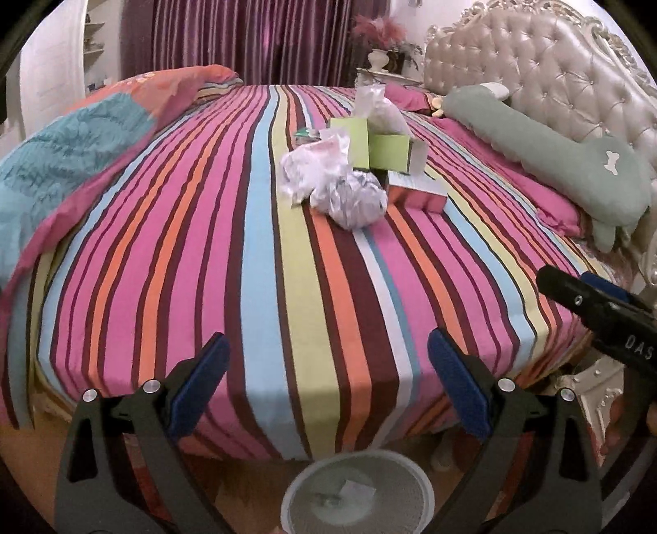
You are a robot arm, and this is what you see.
Under 300 millimeters from the camera, the spot at pixel [311, 329]? (yes/no)
Yes
Along the viewing direction, how far away is the bed located at [262, 266] (mm)? Leave out the unit.
228
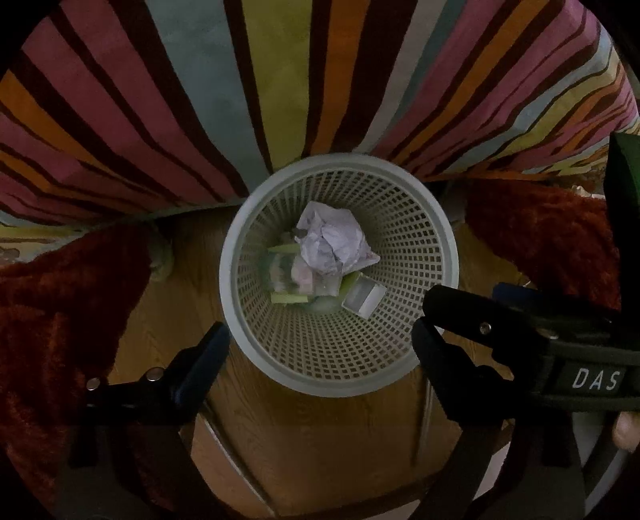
Under 730 millimeters from the camera, the crumpled white paper ball located at [332, 244]? (yes/no)
Yes
Along the viewing direction, how far away is the small white box located at [364, 298] (mm)? Leave out the unit.
367
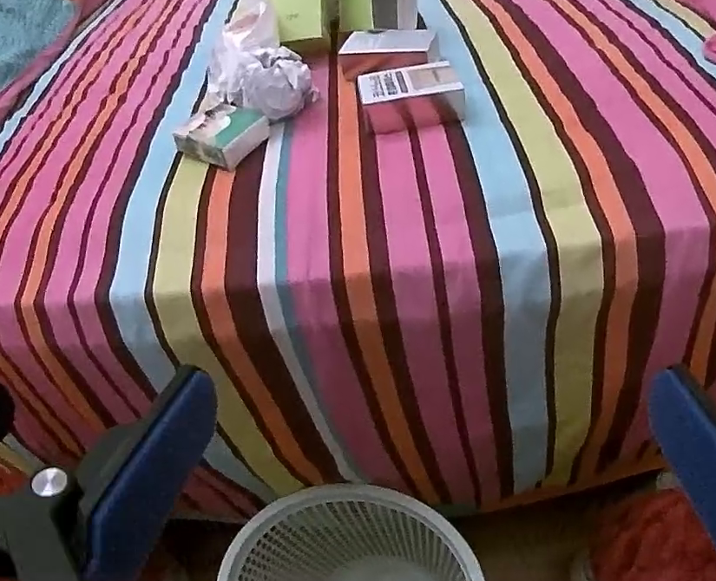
Under 180 millimeters from the camera, the crumpled paper located at [274, 83]? (yes/no)
No
Along the viewing direction, how far away is the silver box located at [412, 92] (mm)? Leave out the unit.
377
